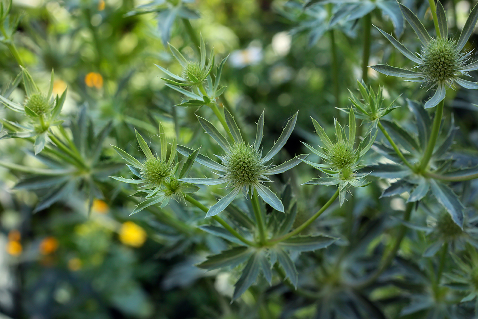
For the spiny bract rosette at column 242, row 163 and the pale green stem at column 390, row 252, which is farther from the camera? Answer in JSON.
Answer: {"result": "pale green stem"}
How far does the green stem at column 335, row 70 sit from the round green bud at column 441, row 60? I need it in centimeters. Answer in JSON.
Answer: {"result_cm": 9.6}
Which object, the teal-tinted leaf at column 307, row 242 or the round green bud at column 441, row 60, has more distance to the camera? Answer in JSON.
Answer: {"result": "teal-tinted leaf"}
